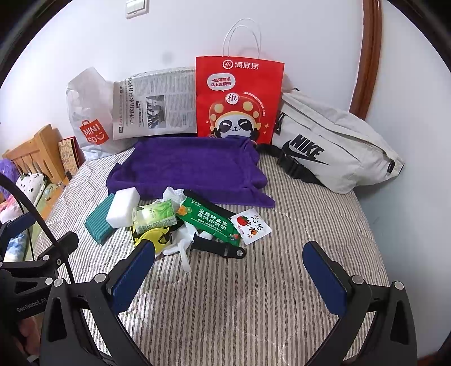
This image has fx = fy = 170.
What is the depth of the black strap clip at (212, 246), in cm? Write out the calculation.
Physical span ≈ 9.3 cm
Edge pixels: (192, 242), (245, 254)
Span in pixels = √((245 - 192)² + (254 - 242)²) = 54 px
Distance = focal length · physical span / span in pixels = 170 · 9.3 / 54 = 29.3 cm
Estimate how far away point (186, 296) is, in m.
0.231
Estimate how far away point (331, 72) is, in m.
0.420
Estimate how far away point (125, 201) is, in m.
0.294
